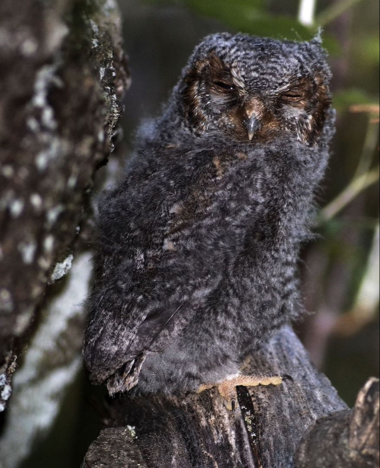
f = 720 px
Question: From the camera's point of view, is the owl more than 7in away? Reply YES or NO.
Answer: YES

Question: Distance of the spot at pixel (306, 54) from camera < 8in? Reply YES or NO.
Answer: NO

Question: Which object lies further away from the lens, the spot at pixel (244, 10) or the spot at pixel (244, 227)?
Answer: spot at pixel (244, 10)

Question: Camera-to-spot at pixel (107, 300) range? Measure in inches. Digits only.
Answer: 10.0

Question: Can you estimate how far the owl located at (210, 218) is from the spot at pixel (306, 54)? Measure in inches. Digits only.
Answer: 3.1

